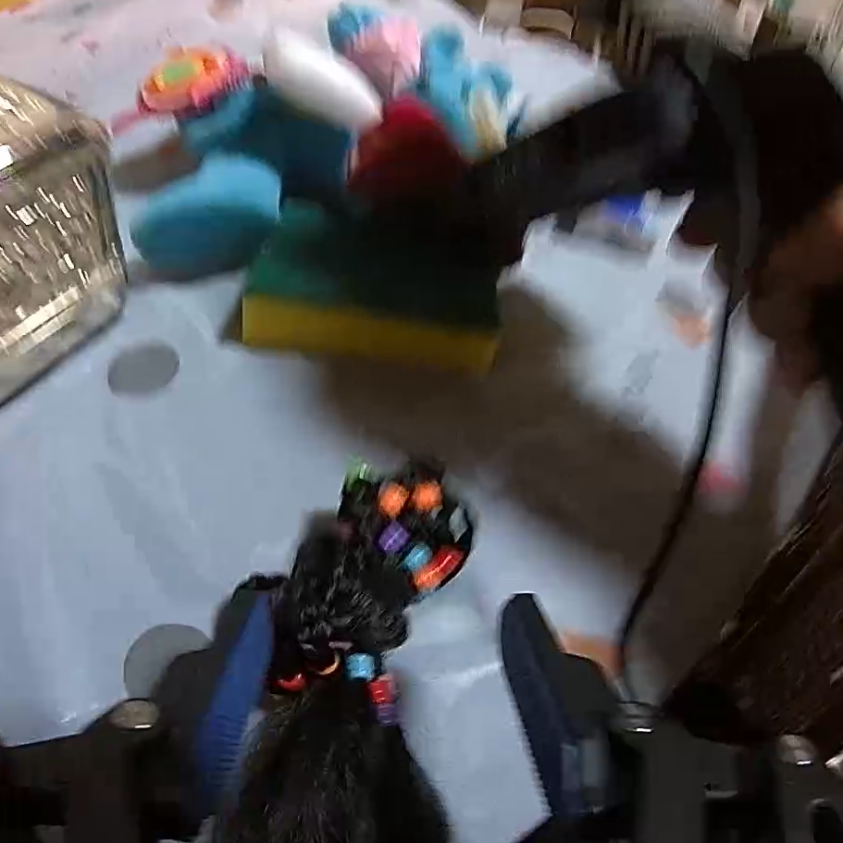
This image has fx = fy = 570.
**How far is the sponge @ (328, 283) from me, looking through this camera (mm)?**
214 mm

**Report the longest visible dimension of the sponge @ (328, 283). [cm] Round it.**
10 cm

